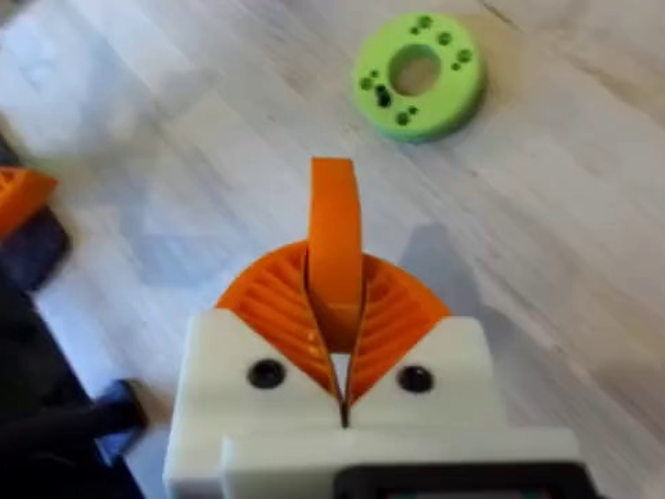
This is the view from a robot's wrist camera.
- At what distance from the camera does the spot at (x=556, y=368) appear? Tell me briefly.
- Roughly 11.9 inches.
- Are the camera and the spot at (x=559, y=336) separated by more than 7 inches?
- Yes
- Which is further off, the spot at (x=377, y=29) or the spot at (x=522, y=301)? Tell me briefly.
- The spot at (x=377, y=29).
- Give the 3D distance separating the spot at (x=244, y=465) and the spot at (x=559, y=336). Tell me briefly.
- ~10.0 inches
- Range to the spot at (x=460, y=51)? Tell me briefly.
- It's roughly 13.2 inches from the lens.
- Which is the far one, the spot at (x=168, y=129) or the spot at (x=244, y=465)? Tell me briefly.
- the spot at (x=168, y=129)
